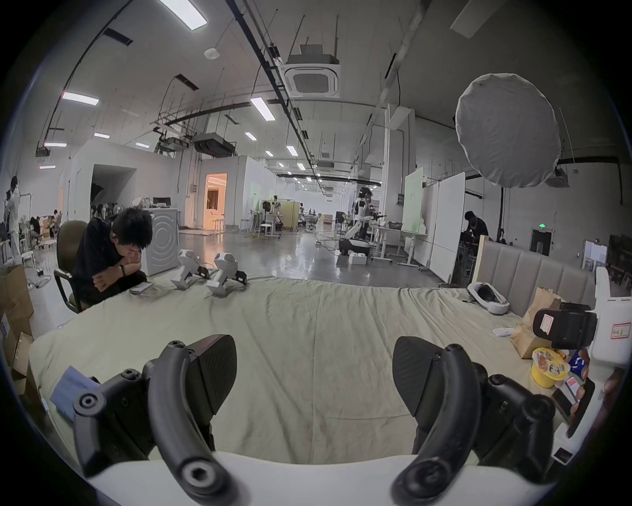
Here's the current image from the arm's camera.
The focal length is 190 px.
Nearer to camera: the spot at (464, 181), or the spot at (177, 326)?

The spot at (177, 326).

Which of the spot at (449, 226) or the spot at (369, 330) is the shorter distance from the camera?

The spot at (369, 330).

The spot at (355, 206) and the spot at (233, 136): distance?

5.62 m.

farther from camera: the spot at (233, 136) than the spot at (355, 206)? Return a boolean.

True

From where this photo was taken, how far away is the spot at (254, 267)?

2.89 m.

